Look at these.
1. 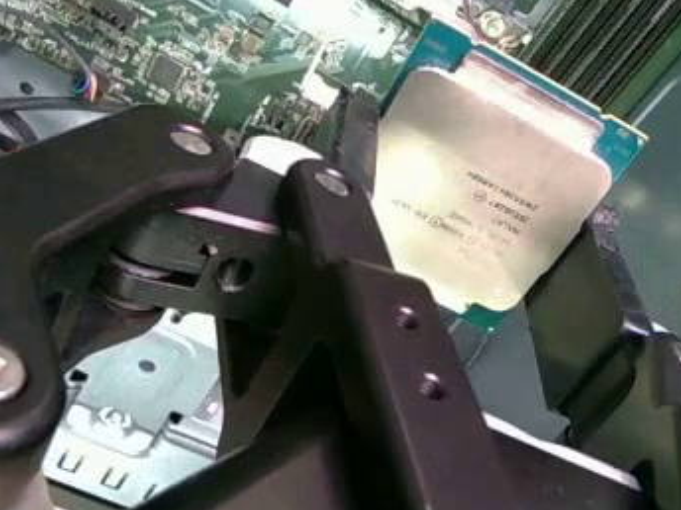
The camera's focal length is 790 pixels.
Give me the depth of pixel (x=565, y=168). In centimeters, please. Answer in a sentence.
Measured from the camera, pixel (x=565, y=168) is 13.8 cm away.

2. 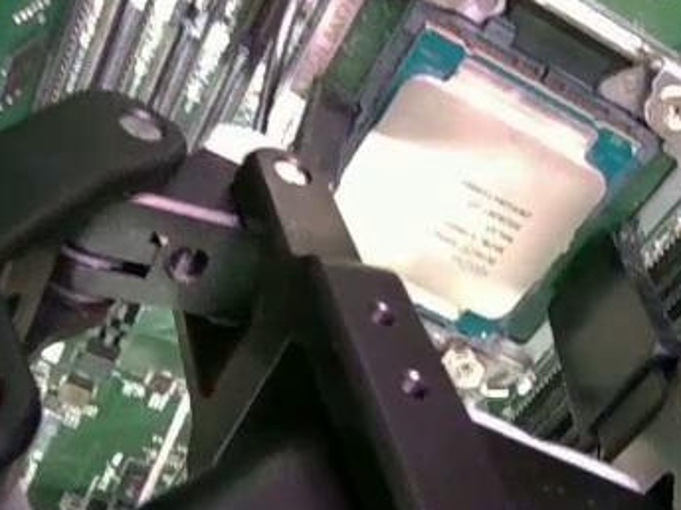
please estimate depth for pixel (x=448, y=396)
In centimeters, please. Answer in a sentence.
Along the camera's viewing axis, pixel (x=448, y=396) is 7.8 cm out.

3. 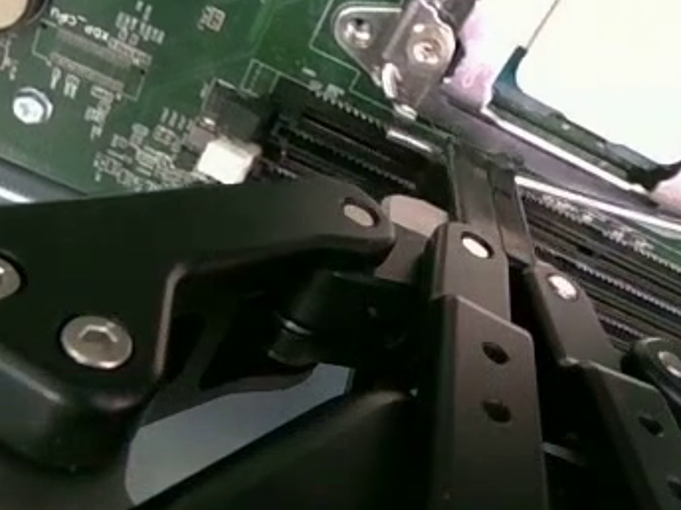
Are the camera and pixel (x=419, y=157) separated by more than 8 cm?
Yes

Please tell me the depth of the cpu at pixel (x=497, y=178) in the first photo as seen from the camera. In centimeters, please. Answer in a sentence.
The cpu at pixel (x=497, y=178) in the first photo lies at roughly 14.0 cm from the camera.

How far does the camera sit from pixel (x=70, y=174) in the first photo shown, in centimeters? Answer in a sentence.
The z-distance from the camera to pixel (x=70, y=174) in the first photo shown is 9.0 cm.

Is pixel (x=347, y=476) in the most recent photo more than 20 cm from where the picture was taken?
No

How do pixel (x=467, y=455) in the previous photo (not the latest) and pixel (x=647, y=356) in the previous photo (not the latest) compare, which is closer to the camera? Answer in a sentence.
From the camera's viewpoint, the closer of pixel (x=467, y=455) in the previous photo (not the latest) and pixel (x=647, y=356) in the previous photo (not the latest) is pixel (x=467, y=455) in the previous photo (not the latest).

